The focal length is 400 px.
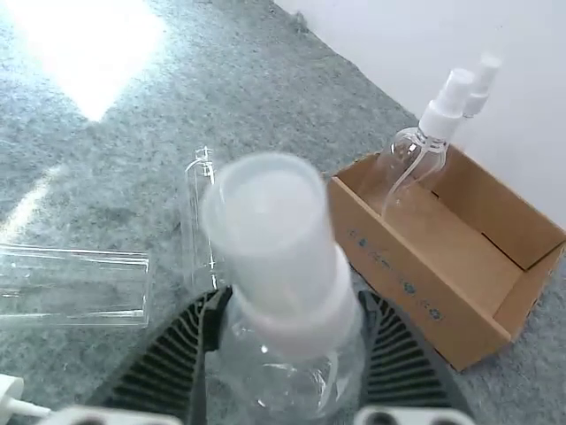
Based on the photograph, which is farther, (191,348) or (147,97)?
(147,97)

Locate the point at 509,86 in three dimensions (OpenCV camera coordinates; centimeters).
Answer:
(27.0, -15.7, 49.4)

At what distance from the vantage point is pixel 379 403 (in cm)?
8.3

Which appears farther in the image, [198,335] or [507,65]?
[507,65]

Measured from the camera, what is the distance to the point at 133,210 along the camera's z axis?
29.9 centimetres

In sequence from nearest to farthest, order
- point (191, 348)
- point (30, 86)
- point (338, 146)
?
point (191, 348) → point (30, 86) → point (338, 146)

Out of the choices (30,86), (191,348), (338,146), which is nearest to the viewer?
(191,348)

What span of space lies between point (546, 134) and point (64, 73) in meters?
0.534

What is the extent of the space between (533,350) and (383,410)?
12.62 inches

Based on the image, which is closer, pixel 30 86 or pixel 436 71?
pixel 30 86

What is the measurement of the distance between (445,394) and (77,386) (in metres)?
0.210

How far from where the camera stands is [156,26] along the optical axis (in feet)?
1.593

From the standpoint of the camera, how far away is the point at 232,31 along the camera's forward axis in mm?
544

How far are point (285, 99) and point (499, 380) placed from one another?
1.182ft

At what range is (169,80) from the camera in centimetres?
42.7

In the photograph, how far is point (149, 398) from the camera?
8.2cm

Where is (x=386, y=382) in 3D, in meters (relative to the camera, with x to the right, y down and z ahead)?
(0.021, 0.037, 0.088)

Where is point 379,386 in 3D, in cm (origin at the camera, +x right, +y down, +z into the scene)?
(1.9, 3.8, 8.7)

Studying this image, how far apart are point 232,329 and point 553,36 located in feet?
1.661

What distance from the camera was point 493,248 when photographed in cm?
41.3

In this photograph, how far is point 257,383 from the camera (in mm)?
117

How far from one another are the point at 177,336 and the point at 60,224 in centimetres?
22.0

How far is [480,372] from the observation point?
0.302 meters
